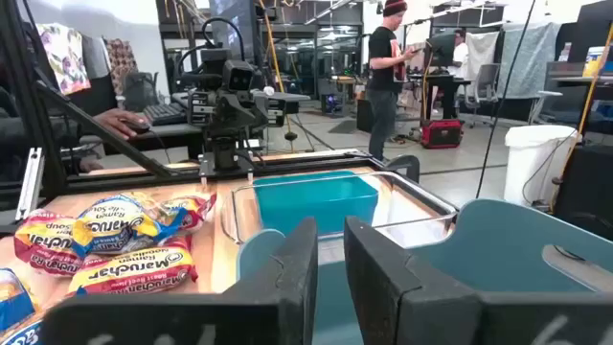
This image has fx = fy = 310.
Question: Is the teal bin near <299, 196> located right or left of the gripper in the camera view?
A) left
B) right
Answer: A)

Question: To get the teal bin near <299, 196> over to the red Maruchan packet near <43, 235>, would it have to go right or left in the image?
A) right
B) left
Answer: B)

